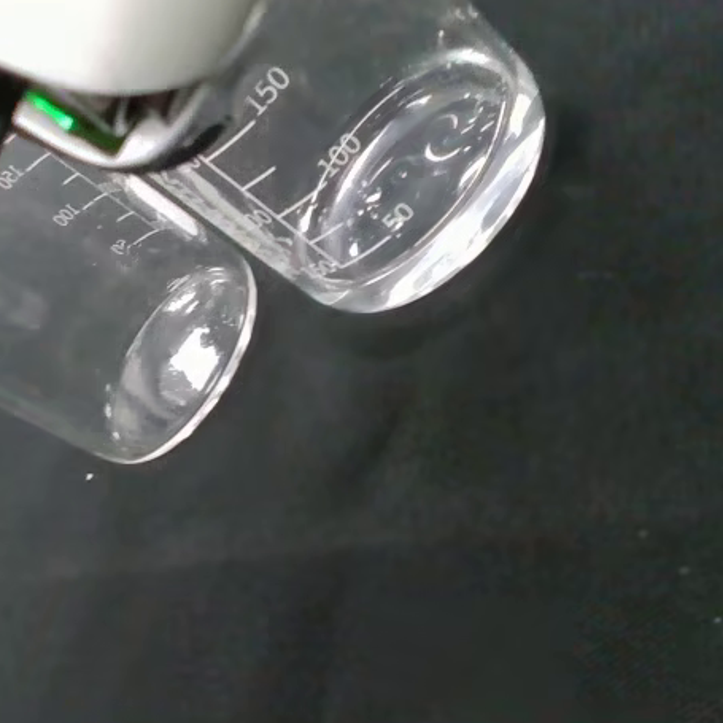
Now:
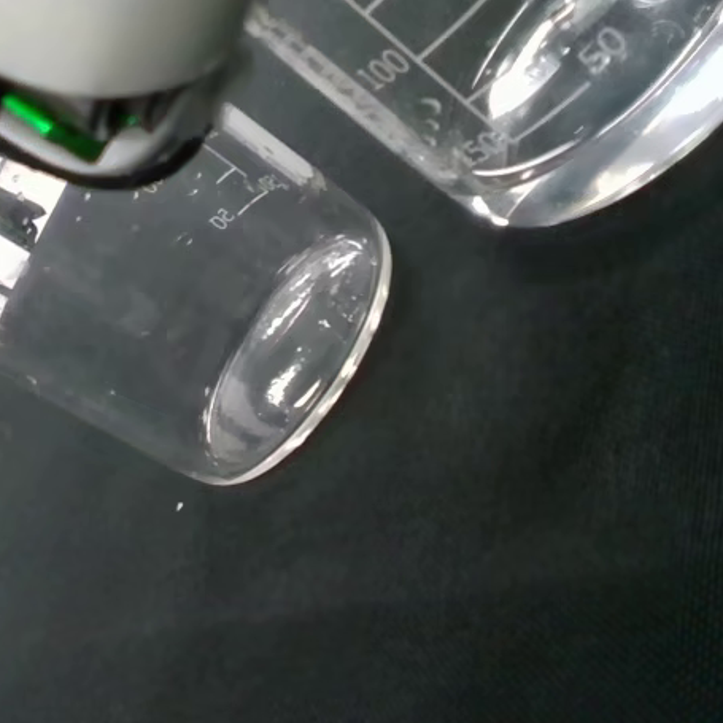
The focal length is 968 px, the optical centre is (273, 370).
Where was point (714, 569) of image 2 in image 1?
[442, 543]
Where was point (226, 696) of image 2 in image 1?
[138, 622]
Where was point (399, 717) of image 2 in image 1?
[260, 632]
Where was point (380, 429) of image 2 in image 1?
[248, 431]
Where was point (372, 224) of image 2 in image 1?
[242, 264]
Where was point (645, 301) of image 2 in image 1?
[419, 363]
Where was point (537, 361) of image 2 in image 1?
[353, 395]
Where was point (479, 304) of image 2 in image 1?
[317, 344]
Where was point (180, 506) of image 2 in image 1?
[90, 476]
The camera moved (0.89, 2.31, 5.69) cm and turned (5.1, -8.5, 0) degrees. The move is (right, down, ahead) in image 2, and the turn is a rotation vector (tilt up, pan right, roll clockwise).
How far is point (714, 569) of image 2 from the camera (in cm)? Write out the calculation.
Match in image 1: (442, 543)
Lens distortion: small
Corrected for the turn = (442, 543) rotated by (-5.1, 8.5, 0) degrees = (600, 642)
Parallax in x = 600 − 714 = -114 px
Pixels from centre = 600 − 273 = 327 px
Depth = (focal length × move right − pixels from centre × move ahead) ÷ parallax = (968 × 0.89 − 327 × 5.69) ÷ (-114) = (861.52 − 1860.63) ÷ (-114) = -999.11 ÷ (-114) = 8.8 cm
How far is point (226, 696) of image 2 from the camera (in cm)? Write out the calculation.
Match in image 1: (138, 622)
Lens distortion: small
Corrected for the turn = (138, 622) rotated by (-5.1, 8.5, 0) degrees = (281, 714)
Parallax in x = 281 − 226 = 55 px
Pixels from centre = 281 − 273 = 8 px
Depth = (focal length × move right − pixels from centre × move ahead) ÷ parallax = (968 × 0.89 − 8 × 5.69) ÷ 55 = (861.52 − 45.52) ÷ 55 = 816 ÷ 55 = 14.8 cm
